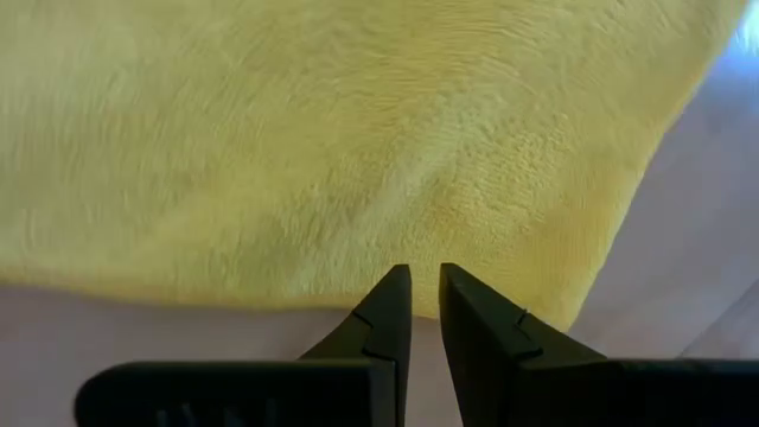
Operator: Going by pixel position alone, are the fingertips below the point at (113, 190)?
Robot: Yes
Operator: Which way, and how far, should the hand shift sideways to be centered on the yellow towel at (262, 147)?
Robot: Left: 0.047 m
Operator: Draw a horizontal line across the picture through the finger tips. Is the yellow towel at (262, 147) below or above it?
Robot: Above
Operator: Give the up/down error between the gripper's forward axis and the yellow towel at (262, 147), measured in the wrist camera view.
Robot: Up: 0.035 m
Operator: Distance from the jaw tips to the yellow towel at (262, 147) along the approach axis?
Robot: About 0.022 m
